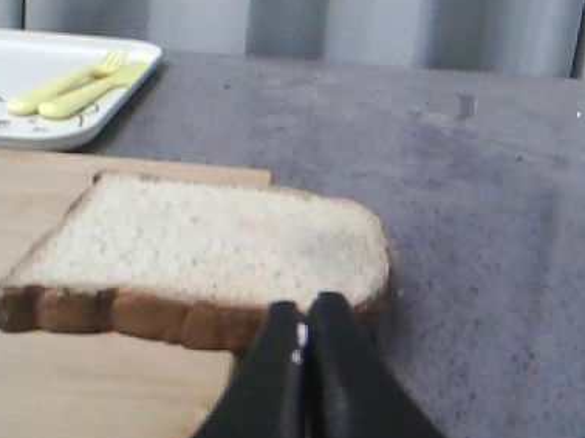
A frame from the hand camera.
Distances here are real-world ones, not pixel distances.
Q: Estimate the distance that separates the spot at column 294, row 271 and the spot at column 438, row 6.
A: 51.5 cm
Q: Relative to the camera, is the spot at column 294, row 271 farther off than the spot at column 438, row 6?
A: no
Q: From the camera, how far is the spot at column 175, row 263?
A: 29.3 cm
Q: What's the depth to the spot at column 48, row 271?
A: 28.1 cm
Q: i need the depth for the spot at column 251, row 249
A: 30.8 cm
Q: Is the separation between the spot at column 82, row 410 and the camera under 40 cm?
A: yes
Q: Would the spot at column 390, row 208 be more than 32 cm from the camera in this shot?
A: yes
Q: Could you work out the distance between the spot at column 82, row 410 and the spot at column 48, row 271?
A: 6.0 cm
